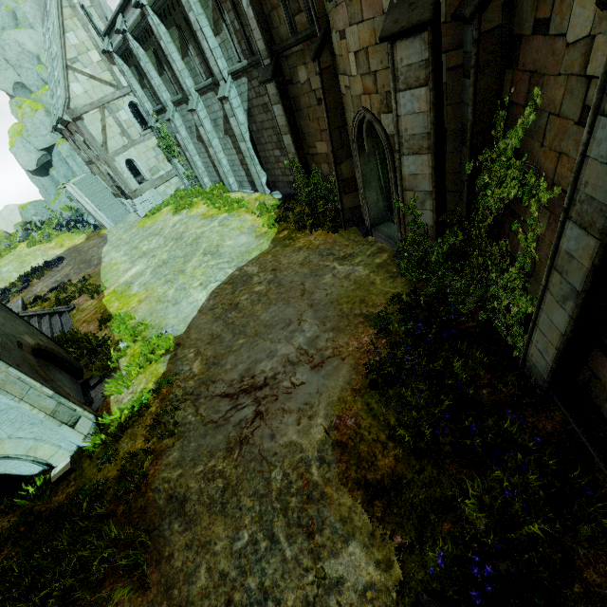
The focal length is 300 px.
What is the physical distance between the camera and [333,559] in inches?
182

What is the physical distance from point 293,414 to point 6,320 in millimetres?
8683

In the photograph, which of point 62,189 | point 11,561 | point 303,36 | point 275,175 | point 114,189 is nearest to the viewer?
point 11,561

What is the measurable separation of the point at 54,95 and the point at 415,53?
2786 centimetres

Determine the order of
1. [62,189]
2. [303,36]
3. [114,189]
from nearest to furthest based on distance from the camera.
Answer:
[303,36], [114,189], [62,189]

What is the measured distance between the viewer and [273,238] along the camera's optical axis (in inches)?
522

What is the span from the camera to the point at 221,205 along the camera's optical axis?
17.1 metres

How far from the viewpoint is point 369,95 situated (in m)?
7.25

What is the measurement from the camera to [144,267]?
1511 centimetres

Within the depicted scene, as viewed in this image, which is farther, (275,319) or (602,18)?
(275,319)

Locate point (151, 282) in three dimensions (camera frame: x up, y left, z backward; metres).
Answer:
(0.95, 6.79, -13.55)

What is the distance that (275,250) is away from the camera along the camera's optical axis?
1238 cm

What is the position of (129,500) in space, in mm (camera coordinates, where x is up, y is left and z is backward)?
(-3956, 3499, -6102)

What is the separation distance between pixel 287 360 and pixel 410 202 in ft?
16.0

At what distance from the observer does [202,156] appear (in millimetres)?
20625

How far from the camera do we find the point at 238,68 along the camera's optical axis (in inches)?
519

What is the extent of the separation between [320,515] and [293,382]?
2.79 metres

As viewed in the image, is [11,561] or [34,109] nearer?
[11,561]

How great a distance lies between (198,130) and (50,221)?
87.2ft

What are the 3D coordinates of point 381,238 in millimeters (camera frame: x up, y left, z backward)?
(2186, -2633, -10211)

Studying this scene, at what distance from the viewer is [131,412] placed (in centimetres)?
781

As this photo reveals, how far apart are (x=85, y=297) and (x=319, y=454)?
16.1 m

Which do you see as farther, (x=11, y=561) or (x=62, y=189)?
(x=62, y=189)
